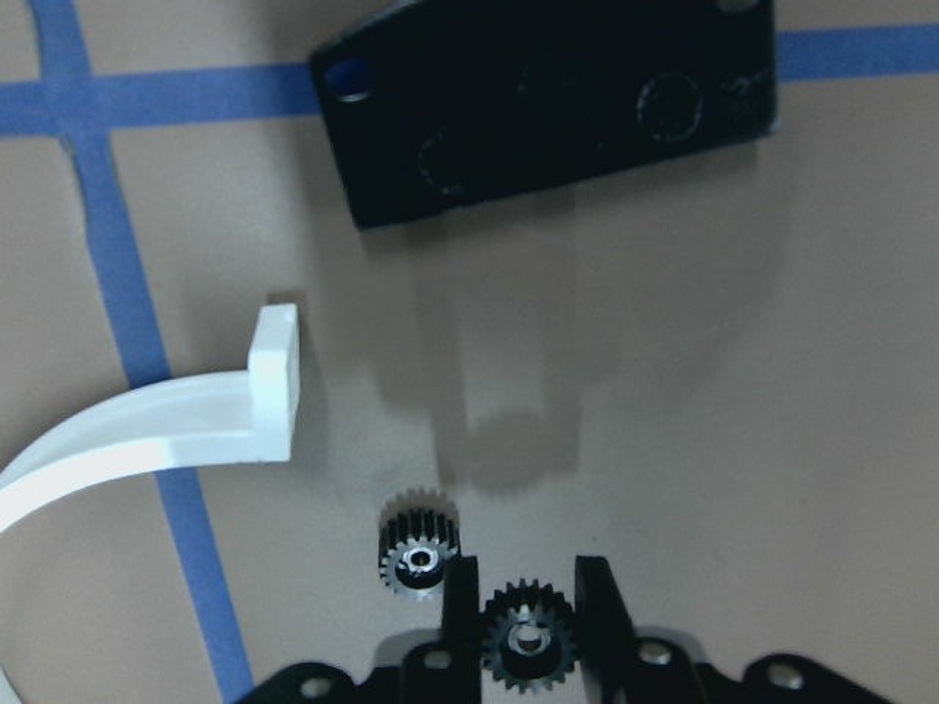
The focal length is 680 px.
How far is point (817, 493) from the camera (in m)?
0.191
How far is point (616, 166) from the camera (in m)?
0.138
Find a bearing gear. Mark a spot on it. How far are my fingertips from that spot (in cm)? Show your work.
Where the fingertips would meet: pixel (526, 598), depth: about 16.0 cm
Bearing gear: pixel (418, 539), depth: about 17.1 cm
Forward = object depth - fingertip depth = 17.1 - 16.0 = 1.1 cm
Right of the fingertips: about -2.6 cm
Down from the fingertips: about -1.1 cm
Distance = sqrt(forward^2 + right^2 + down^2) = sqrt(1.1^2 + (-2.6)^2 + (-1.1)^2) = 3.0 cm
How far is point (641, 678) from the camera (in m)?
0.107
